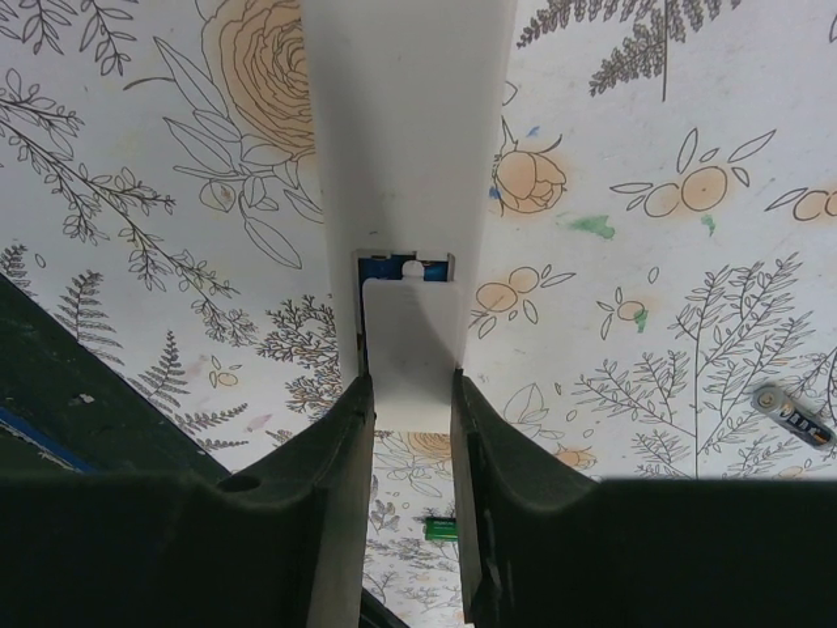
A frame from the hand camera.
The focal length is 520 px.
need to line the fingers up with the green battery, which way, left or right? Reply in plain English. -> Easy: right.
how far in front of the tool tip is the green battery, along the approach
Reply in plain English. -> The green battery is 0.6 centimetres ahead.
